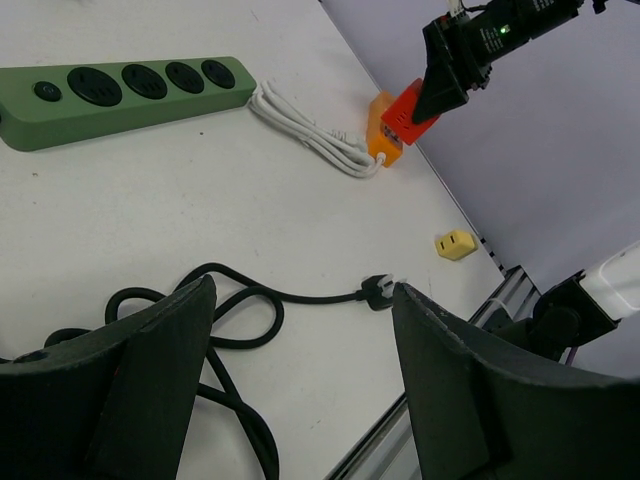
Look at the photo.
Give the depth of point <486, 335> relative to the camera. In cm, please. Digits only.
9.4
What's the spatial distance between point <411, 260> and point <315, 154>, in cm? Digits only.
18.3
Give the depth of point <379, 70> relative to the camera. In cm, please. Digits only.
81.2
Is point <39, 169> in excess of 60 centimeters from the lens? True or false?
False.
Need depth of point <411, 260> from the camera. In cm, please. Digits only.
50.9
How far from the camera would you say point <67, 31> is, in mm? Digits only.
339
